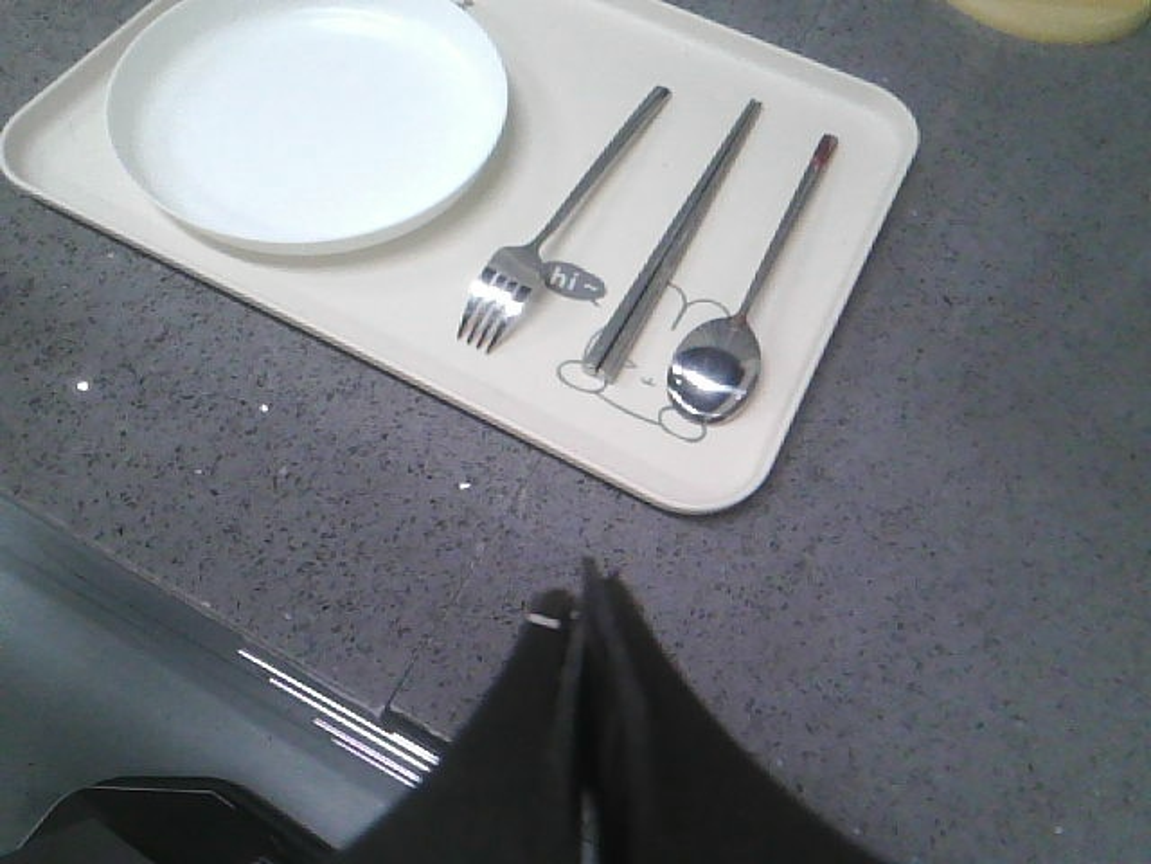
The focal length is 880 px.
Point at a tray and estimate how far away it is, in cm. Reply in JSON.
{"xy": [581, 58], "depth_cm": 46.8}
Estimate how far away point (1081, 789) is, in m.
0.307
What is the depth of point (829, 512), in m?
0.352
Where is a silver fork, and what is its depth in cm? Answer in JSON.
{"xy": [506, 283], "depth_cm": 37.9}
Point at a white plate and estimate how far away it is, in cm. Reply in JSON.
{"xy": [294, 126], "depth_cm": 42.7}
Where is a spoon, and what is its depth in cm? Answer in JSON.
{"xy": [716, 360], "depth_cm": 37.0}
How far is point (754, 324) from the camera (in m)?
0.392
